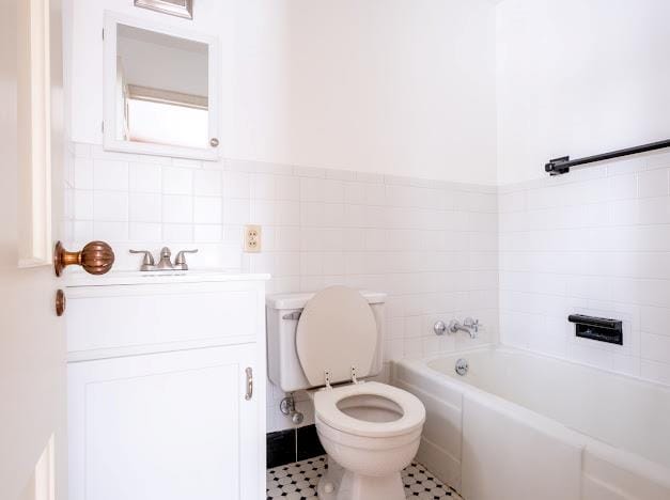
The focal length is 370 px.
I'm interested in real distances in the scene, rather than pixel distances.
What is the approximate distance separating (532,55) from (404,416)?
2061 millimetres

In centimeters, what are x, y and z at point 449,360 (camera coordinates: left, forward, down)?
(-62, 200, 60)

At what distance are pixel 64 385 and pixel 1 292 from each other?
0.38m

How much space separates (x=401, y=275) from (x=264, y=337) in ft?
3.22

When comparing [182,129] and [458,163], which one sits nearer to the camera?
[182,129]

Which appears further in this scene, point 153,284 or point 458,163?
point 458,163

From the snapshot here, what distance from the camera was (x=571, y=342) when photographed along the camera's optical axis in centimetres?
189

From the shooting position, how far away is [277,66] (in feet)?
5.60

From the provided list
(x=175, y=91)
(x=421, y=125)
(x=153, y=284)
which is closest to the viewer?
(x=153, y=284)

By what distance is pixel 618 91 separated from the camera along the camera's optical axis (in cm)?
171

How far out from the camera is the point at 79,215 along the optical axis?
1364 millimetres

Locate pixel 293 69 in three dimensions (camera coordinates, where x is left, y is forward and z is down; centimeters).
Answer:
(20, 174, -84)

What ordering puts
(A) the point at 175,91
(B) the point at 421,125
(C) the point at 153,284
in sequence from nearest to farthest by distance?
1. (C) the point at 153,284
2. (A) the point at 175,91
3. (B) the point at 421,125

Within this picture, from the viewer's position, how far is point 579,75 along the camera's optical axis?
6.13 feet

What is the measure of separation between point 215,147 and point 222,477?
122 centimetres

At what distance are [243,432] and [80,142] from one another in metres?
1.18

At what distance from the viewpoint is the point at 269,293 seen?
1.68 meters

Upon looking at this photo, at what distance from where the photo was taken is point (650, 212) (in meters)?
1.58

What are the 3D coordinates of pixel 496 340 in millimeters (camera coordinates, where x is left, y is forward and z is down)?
(-991, 2277, 555)

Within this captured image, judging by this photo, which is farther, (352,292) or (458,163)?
(458,163)

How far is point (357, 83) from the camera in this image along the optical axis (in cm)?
189

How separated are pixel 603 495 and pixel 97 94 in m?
2.12

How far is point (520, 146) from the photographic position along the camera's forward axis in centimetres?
217
